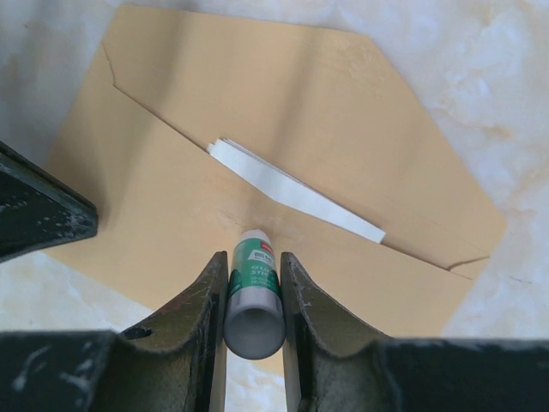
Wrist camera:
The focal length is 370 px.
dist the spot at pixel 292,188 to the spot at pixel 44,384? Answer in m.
0.159 metres

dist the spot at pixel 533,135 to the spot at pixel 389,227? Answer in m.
0.084 metres

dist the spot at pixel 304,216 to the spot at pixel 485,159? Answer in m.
0.095 metres

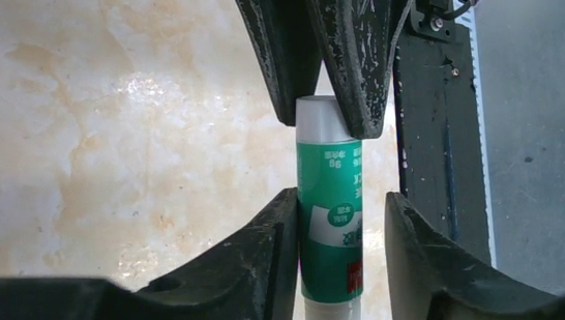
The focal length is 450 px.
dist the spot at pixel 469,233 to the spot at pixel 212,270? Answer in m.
0.403 metres

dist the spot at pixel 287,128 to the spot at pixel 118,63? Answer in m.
0.121 metres

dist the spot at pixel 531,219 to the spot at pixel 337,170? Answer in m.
0.467 metres

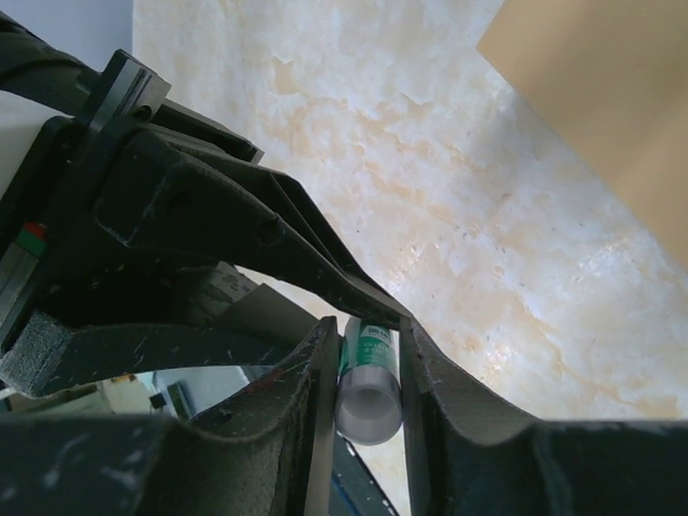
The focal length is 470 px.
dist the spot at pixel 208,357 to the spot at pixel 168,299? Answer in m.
0.022 metres

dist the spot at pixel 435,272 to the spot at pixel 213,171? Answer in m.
0.223 metres

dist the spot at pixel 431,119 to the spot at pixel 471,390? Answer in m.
0.228 metres

